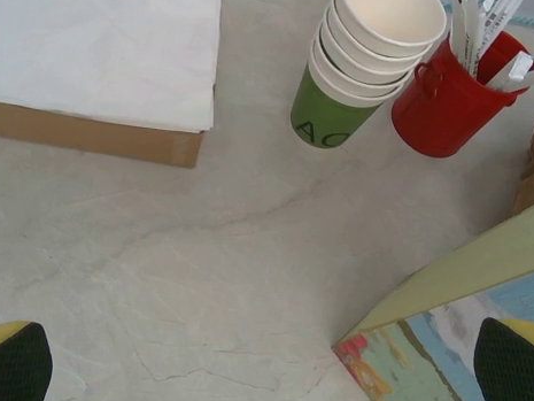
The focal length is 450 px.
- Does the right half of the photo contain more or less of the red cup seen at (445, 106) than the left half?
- more
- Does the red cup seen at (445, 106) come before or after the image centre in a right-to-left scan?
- before
